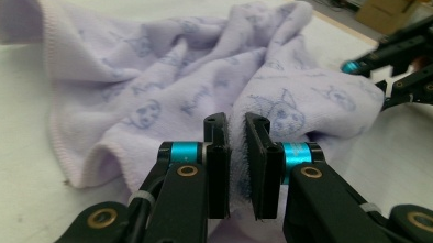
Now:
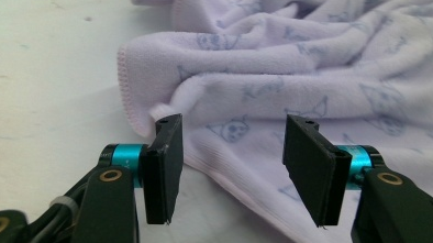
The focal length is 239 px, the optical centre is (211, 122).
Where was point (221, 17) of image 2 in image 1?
[107, 54]
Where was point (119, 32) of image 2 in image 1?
out of view
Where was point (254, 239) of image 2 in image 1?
out of view
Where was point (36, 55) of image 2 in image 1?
out of view
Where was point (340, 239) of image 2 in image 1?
out of view
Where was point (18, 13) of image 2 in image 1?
out of view
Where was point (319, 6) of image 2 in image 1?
[206, 36]
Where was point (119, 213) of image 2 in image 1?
on the gripper
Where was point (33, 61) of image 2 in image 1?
out of view
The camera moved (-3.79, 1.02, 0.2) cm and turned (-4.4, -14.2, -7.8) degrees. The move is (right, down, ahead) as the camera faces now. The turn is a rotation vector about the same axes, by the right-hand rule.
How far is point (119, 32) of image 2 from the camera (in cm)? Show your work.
Same point in image 1: out of view, so can't triangulate
Depth by eye ≈ 21.5 cm
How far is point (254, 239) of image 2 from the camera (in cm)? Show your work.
Same point in image 1: out of view, so can't triangulate
Depth by eye ≈ 12.6 cm
